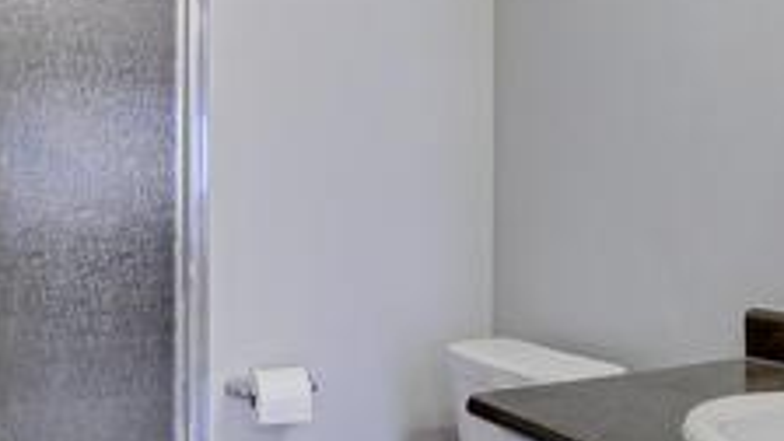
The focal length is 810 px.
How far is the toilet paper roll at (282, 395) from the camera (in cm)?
190.2
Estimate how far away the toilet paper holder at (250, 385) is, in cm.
192.5
